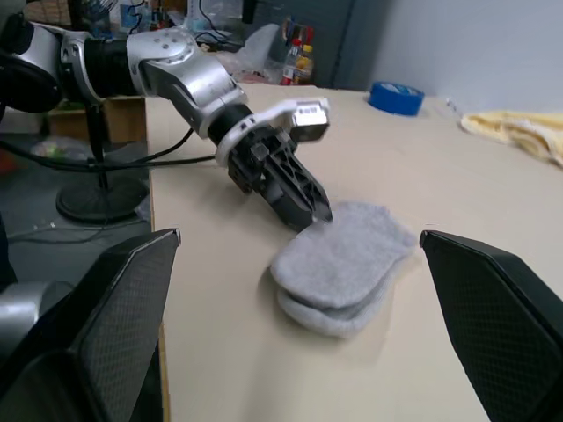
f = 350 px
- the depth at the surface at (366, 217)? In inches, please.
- around 12.8 in
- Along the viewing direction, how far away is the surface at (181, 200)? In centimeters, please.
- around 34.3 cm
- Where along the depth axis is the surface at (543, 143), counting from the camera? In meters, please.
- around 0.647 m
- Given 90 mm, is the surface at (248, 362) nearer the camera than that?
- no
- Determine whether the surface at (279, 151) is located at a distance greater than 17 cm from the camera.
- yes
